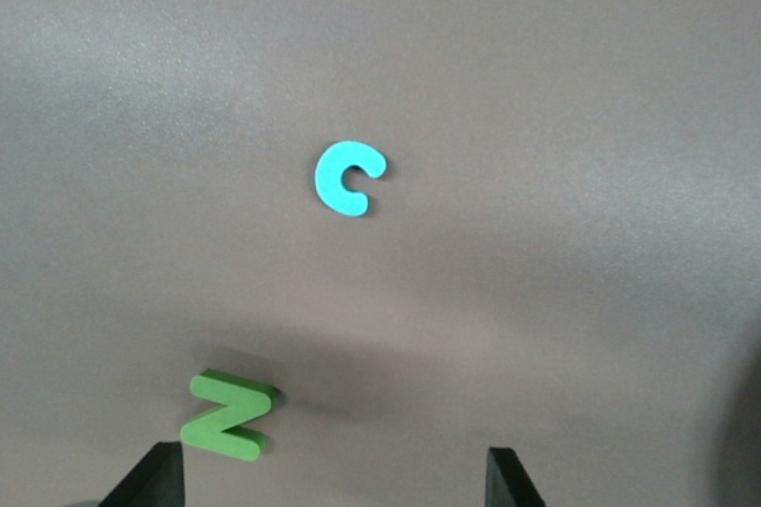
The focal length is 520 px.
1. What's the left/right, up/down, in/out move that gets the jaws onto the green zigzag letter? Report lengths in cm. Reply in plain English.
Go 3.6 cm left, 1.3 cm up and 3.0 cm forward.
